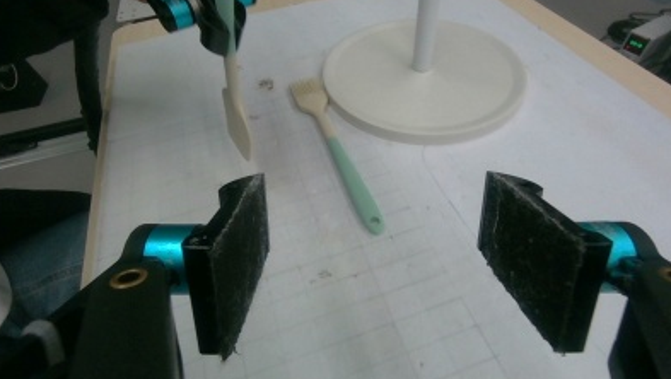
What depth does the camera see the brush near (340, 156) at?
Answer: 32.2 cm
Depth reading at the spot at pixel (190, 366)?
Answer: 22.5 cm
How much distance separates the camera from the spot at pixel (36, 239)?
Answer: 37.8 cm
